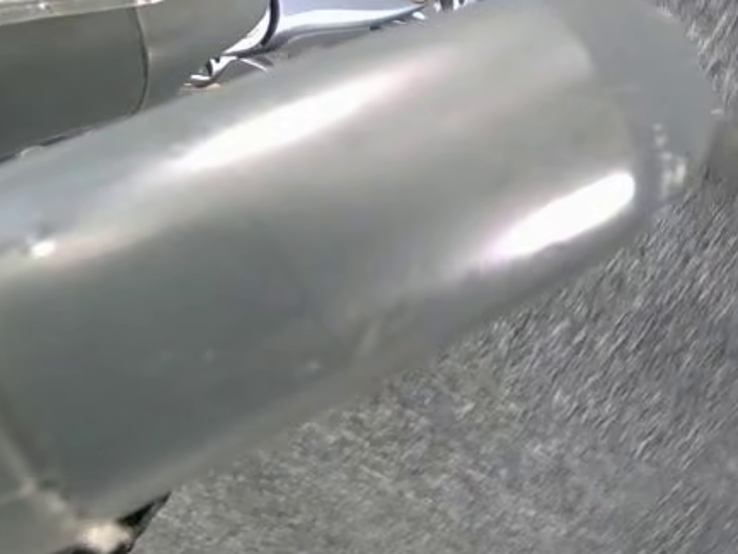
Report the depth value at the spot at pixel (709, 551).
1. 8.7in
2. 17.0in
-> 1.
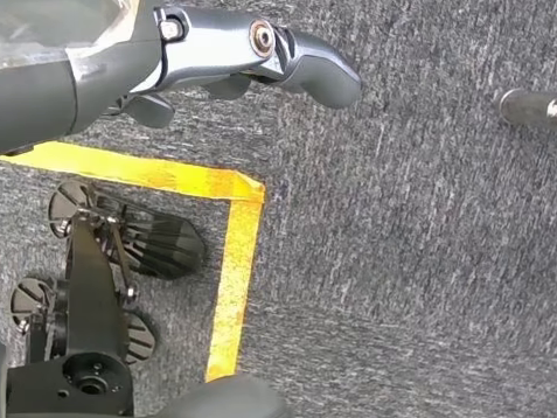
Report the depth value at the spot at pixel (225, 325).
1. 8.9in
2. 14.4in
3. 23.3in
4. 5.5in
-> 1.
